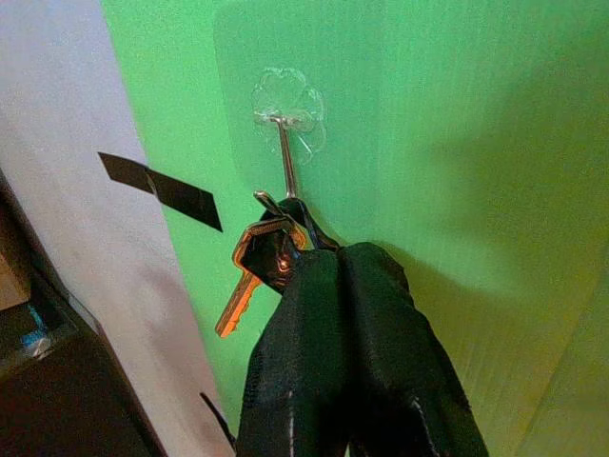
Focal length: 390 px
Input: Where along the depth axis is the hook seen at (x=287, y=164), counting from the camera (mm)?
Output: 111 millimeters
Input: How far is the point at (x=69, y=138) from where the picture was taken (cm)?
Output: 23.9 centimeters
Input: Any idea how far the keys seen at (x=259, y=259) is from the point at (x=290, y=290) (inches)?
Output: 1.6 inches
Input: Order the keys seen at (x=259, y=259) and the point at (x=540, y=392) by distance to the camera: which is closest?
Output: The point at (x=540, y=392)
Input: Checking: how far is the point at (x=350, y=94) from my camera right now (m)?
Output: 0.088 meters
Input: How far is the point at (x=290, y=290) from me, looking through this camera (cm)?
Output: 8.0 centimeters
